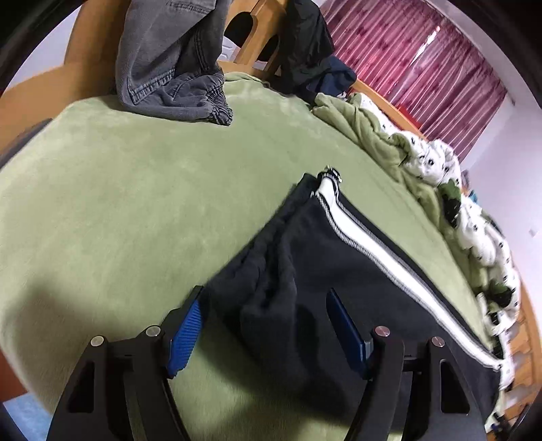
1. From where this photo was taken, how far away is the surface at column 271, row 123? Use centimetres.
~35.0 centimetres.
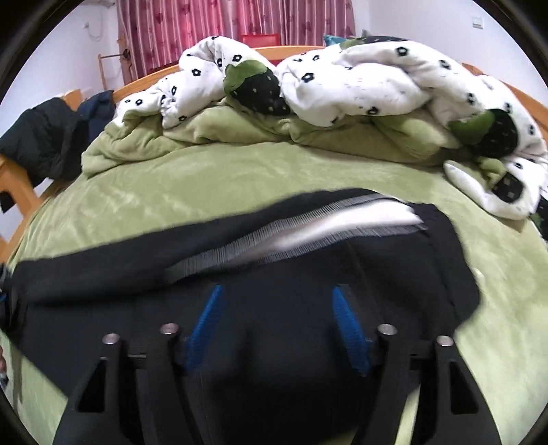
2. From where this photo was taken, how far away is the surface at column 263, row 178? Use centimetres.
~35.7 centimetres.
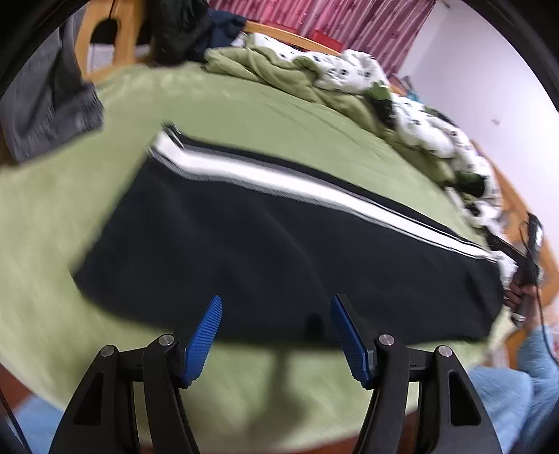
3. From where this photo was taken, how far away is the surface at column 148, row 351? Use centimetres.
~6.3 centimetres.
